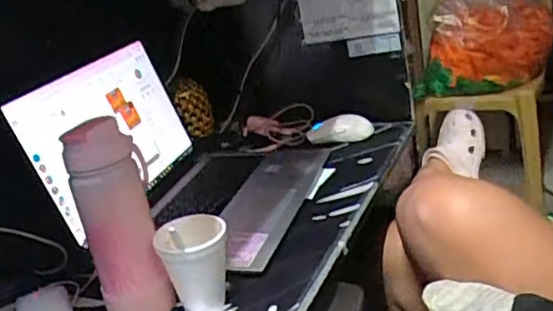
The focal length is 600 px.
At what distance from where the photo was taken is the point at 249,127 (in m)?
1.13

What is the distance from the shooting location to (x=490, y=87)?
1.85 meters

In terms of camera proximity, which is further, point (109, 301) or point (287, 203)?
point (287, 203)

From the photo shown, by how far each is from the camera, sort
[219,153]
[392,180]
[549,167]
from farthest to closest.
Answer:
[549,167], [219,153], [392,180]

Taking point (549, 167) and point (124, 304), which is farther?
point (549, 167)

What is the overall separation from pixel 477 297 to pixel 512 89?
1.39 meters

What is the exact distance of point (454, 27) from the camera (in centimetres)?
184.5

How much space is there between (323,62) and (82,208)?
2.039 ft

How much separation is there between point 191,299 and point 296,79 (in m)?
0.61

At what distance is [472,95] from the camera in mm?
1864

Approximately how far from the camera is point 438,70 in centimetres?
187.3

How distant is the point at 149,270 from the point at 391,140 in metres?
0.51

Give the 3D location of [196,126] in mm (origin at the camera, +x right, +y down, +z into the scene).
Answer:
(-151, -54, 1119)

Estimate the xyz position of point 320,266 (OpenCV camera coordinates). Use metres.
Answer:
(0.051, 0.129, 0.699)

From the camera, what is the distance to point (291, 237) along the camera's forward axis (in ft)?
2.50

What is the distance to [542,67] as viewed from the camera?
6.349 ft

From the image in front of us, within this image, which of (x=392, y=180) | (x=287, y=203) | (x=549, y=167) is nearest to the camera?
(x=287, y=203)

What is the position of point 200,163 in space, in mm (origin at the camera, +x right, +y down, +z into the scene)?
(-132, 14, 1031)

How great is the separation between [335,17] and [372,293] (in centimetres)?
53.6

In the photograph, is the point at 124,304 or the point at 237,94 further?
the point at 237,94

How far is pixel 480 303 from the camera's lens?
0.62 metres

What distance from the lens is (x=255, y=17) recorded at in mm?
1114

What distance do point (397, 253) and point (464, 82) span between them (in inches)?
44.26
